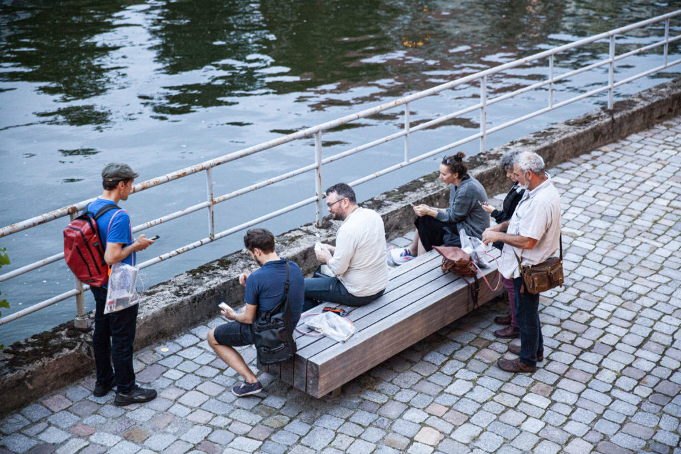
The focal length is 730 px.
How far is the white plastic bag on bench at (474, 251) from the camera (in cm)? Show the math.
Endpoints: (459, 232), (489, 265)
Actual size ~ 41.1 cm
Apparent size = sqrt((489 - 459)**2 + (265 - 232)**2) = 45 px
Depth = focal length * actual size / apparent size = 730 * 41.1 / 45 = 666.7 cm
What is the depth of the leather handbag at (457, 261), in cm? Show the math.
Endpoints: (433, 247), (476, 273)
Actual size ~ 44.5 cm
Apparent size = sqrt((476 - 433)**2 + (273 - 247)**2) = 50 px
Depth = focal length * actual size / apparent size = 730 * 44.5 / 50 = 649.7 cm
